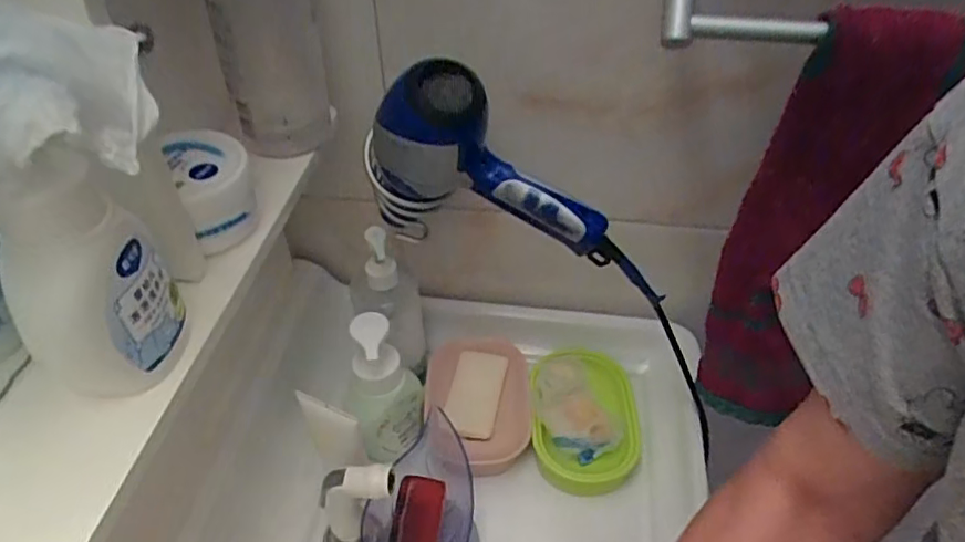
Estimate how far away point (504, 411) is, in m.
0.646
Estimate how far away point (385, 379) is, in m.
0.576
